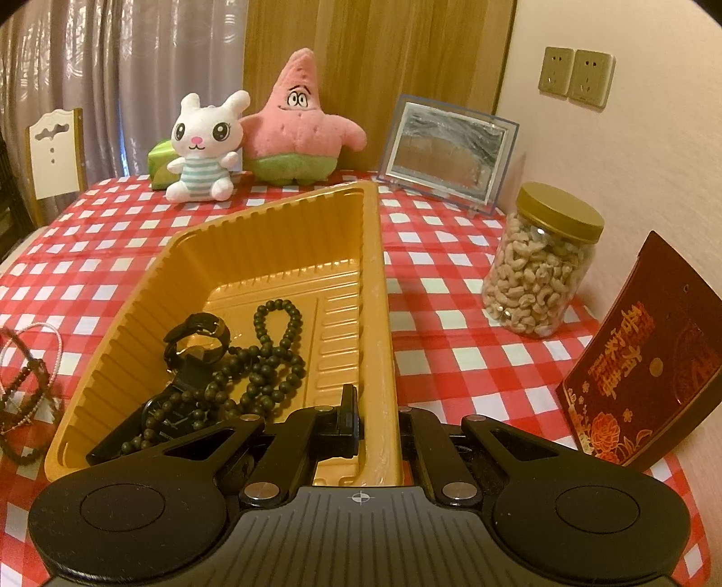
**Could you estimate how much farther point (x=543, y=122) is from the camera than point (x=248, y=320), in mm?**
185 mm behind.

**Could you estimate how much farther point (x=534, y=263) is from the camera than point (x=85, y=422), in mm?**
152 mm behind.

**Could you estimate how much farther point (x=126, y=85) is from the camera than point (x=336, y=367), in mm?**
776 mm behind.

